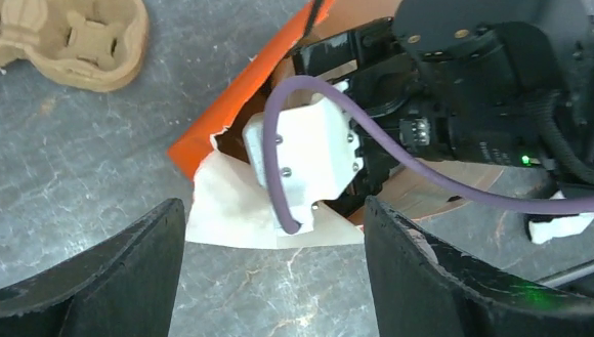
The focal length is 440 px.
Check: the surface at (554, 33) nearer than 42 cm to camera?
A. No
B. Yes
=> B.
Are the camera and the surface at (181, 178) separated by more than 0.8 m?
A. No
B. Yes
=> A.
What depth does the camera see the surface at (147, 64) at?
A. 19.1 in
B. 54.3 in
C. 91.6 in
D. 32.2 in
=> A.
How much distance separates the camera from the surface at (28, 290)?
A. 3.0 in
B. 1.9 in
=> A.
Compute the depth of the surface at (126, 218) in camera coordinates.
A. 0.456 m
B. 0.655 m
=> A.
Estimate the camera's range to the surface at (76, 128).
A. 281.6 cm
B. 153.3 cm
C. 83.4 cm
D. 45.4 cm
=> D.
